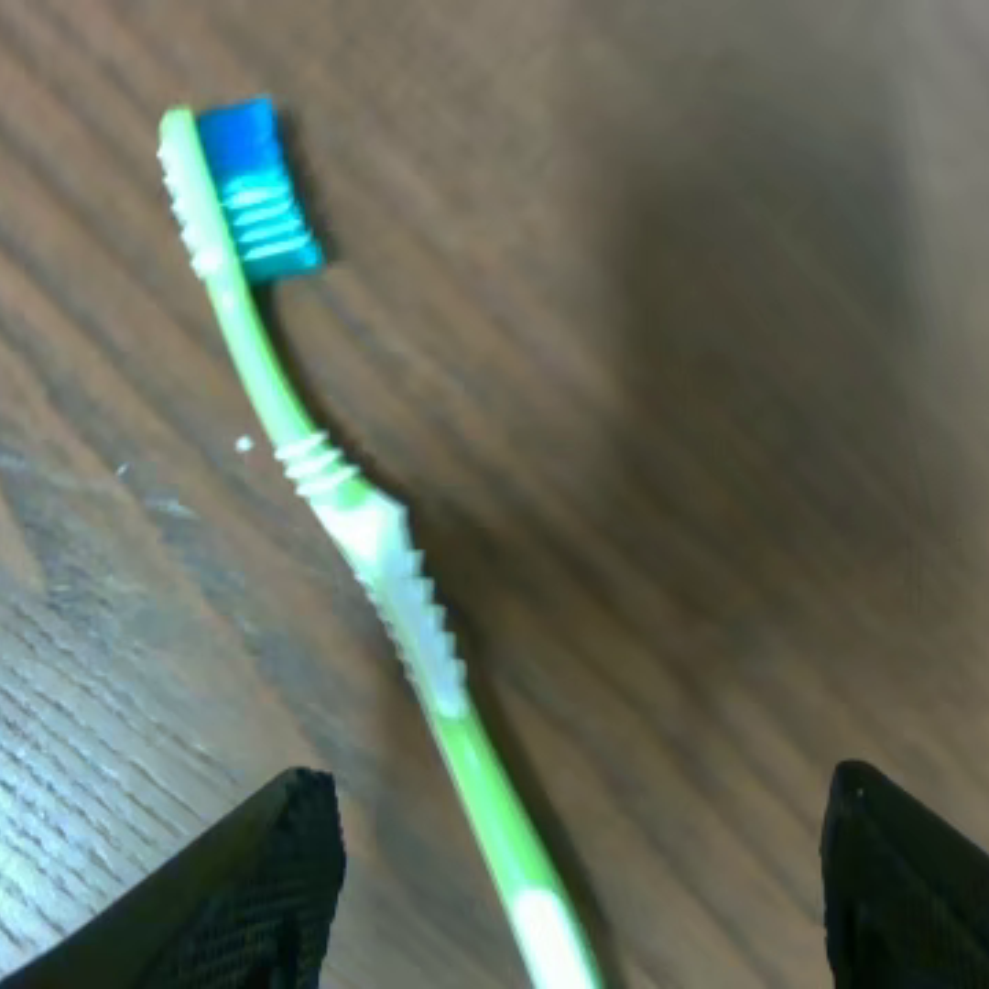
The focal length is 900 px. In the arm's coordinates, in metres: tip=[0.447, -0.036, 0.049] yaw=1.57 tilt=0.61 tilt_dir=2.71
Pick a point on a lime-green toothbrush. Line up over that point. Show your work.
Lime-green toothbrush: pixel (243, 223)
Where the gripper would land: (457, 724)
Gap right in the picture ≈ -0.037 m
Gap up in the picture ≈ 0.082 m
Picture right, in the arm's axes = (cos(yaw), sin(yaw)) = (cos(1.57), sin(1.57)) = (0.001, 1.000)
Picture up, in the arm's axes = (-sin(yaw), cos(yaw)) = (-1.000, 0.001)
Move = gap right * picture right + gap up * picture up = -0.037 * (0.001, 1.000) + 0.082 * (-1.000, 0.001) = (-0.082, -0.037) m
Goal = tip + move = (0.447, -0.036) + (-0.082, -0.037) = (0.365, -0.073) m
Length of the move = sqrt((-0.082)^2 + (-0.037)^2) = 0.090 m
Lined up before moving (within 0.02 m)? 0.090 >= 0.02, so no
